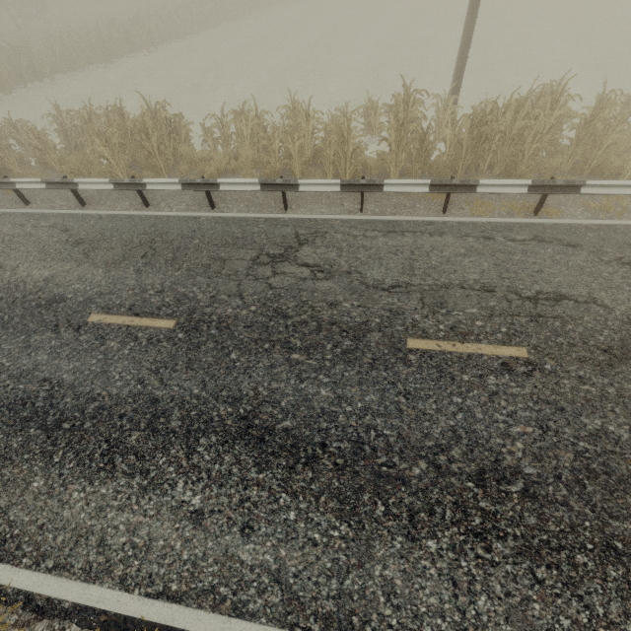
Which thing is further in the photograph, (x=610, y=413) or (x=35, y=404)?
(x=35, y=404)

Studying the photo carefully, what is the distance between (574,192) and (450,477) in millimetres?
6386

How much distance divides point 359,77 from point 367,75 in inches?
18.8

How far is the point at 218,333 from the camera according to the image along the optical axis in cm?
550

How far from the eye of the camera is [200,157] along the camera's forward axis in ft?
33.8

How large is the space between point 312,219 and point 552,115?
6.50m

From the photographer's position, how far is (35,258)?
7.38 meters

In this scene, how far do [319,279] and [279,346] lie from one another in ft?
5.52

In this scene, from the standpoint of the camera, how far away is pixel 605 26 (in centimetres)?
1967

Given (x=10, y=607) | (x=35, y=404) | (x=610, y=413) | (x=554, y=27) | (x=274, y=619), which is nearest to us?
(x=274, y=619)

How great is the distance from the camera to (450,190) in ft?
22.6

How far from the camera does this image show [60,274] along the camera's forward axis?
22.7ft

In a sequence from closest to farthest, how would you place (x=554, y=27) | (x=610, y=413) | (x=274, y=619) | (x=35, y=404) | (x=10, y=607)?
(x=274, y=619) < (x=10, y=607) < (x=610, y=413) < (x=35, y=404) < (x=554, y=27)

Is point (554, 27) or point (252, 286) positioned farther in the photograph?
point (554, 27)

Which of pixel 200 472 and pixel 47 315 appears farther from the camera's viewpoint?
pixel 47 315

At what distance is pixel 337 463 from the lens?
4055 millimetres

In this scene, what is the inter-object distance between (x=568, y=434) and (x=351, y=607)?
3.32m

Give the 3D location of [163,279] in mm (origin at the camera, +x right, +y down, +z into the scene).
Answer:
(-3155, -745, 6535)

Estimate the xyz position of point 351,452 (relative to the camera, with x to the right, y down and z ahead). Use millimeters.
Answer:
(471, 1785, 4125)

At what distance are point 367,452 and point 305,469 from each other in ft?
2.73

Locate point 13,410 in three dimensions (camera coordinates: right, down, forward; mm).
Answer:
(-4707, 1482, 4914)

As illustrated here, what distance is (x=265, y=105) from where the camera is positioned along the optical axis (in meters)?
15.8

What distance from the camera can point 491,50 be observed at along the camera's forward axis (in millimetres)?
18125
